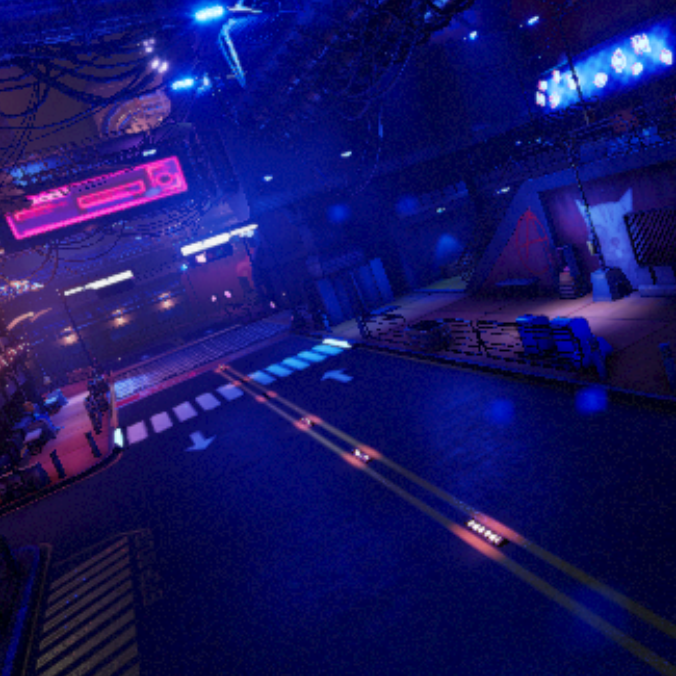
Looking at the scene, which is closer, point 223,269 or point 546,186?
point 546,186

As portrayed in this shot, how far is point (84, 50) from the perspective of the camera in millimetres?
23840

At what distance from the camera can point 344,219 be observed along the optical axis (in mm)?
40065

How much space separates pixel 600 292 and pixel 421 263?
60.6 feet

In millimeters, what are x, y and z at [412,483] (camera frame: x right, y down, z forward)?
(1732, 3114, 14615)

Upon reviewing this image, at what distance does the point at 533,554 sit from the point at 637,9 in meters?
32.4

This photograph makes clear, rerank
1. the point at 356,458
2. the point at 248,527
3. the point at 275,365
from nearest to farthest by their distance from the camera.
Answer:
the point at 248,527 < the point at 356,458 < the point at 275,365

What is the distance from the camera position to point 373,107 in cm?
3875

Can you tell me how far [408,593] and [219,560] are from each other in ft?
17.9

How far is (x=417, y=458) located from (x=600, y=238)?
11776 mm

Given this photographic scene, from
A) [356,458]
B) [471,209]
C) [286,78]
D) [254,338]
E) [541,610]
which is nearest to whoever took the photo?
[541,610]

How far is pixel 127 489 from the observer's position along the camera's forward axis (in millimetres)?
22780

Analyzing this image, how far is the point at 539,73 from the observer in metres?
40.8

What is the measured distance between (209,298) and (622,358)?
6531 centimetres

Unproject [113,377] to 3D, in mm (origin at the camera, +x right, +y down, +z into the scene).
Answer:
(-16248, 2699, 53904)

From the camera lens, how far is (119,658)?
12.7 metres

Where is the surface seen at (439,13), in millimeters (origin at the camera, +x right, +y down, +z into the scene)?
(2989, -9378, 18340)

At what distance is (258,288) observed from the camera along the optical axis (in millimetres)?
60344

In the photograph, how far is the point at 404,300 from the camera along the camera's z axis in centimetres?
3789

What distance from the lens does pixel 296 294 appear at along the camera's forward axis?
5737 cm

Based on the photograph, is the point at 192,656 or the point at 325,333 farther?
the point at 325,333

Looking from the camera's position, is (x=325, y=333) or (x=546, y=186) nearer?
(x=546, y=186)

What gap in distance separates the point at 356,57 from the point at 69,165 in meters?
34.6
